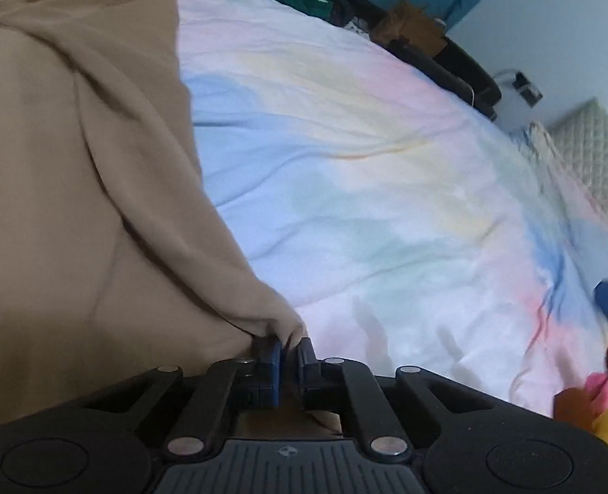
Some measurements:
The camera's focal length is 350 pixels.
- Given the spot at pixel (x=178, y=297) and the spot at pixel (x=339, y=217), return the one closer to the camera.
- the spot at pixel (x=178, y=297)
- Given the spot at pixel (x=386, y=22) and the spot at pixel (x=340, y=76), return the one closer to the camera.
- the spot at pixel (x=340, y=76)
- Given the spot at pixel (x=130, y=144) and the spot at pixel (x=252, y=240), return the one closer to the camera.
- the spot at pixel (x=130, y=144)
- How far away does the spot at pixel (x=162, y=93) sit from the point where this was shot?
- 19.3cm
